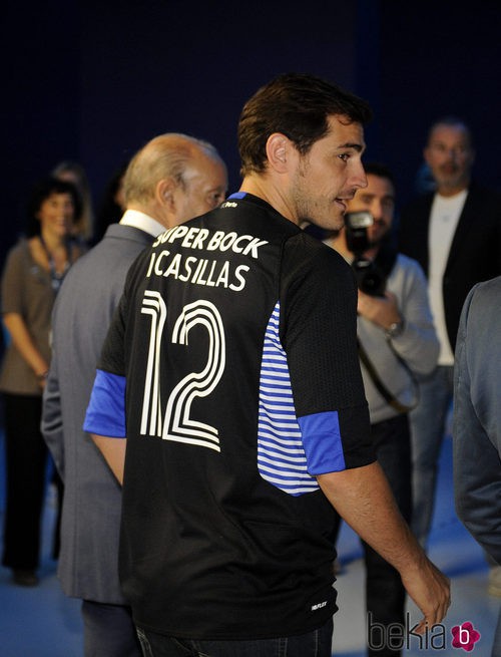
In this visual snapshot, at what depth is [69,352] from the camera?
2498mm

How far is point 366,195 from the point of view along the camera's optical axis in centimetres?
337

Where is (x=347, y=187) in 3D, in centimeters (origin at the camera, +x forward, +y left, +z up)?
(182, -17, 25)

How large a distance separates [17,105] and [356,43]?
3320 mm

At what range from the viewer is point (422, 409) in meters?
4.20

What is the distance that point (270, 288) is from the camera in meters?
1.65

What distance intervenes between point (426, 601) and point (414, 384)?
5.32 ft

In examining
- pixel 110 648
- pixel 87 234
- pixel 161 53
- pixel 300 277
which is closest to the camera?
pixel 300 277

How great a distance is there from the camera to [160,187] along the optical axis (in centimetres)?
254

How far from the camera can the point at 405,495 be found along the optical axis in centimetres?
322

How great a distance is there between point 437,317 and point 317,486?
302 centimetres

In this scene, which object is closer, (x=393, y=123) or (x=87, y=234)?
(x=87, y=234)

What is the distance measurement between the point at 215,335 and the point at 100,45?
5188mm

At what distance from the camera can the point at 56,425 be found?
8.68ft

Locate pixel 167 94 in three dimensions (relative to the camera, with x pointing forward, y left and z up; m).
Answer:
(6.05, 0.48, 1.36)

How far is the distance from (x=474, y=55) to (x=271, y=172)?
7633mm

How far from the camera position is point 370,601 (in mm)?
3195

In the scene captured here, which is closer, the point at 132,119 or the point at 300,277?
the point at 300,277

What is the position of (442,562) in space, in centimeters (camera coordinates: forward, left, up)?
(447, -82, -100)

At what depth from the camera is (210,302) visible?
1700 millimetres

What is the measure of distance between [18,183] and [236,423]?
6646 mm

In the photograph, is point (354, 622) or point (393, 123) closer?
point (354, 622)

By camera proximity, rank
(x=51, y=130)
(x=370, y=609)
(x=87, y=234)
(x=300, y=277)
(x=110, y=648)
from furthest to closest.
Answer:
(x=51, y=130)
(x=87, y=234)
(x=370, y=609)
(x=110, y=648)
(x=300, y=277)
